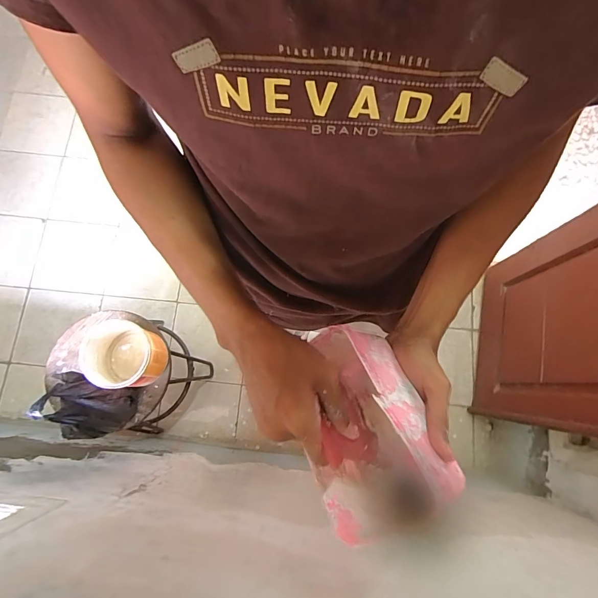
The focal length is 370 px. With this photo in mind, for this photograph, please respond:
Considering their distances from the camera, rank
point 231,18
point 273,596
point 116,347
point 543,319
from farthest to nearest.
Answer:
point 543,319 → point 116,347 → point 273,596 → point 231,18

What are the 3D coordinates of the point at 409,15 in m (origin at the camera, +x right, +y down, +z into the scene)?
(0.050, -0.128, 0.169)

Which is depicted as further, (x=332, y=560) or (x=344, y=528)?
(x=332, y=560)

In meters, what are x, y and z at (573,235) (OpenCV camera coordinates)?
(0.746, -0.173, 1.020)

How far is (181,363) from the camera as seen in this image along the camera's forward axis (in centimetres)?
128.6

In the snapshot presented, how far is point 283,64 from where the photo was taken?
0.19 meters

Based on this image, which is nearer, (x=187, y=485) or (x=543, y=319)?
(x=187, y=485)

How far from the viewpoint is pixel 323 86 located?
0.20 metres

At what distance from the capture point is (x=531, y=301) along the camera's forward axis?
3.827 feet

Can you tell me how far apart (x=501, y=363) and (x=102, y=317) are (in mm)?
1261

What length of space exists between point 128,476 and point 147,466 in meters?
0.10

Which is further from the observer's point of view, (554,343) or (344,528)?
(554,343)

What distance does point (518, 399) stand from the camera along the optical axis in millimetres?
1151

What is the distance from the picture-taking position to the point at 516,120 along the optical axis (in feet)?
0.73

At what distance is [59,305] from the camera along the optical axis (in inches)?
58.75

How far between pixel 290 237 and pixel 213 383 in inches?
48.36

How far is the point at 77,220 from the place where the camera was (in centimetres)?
165.7

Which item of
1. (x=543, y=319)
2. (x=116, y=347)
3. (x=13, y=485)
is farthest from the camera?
(x=543, y=319)

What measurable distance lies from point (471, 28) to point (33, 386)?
1.79 m

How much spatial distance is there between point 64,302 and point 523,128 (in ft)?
5.47

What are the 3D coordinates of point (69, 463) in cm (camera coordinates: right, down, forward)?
(-58.5, 41.9, 95.3)

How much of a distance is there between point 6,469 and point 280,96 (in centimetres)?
106.3

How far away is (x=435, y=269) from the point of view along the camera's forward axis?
15.71 inches
